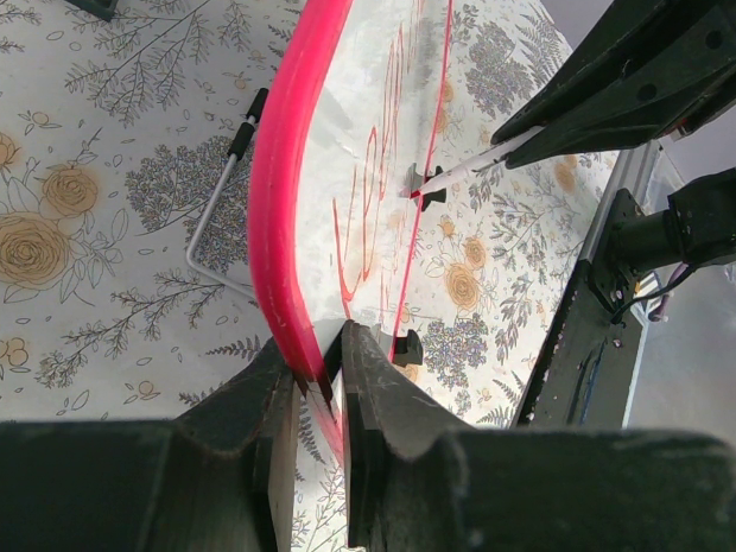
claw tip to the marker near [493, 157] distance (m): 0.185
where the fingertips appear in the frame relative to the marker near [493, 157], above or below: below
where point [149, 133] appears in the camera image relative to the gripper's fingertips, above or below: above
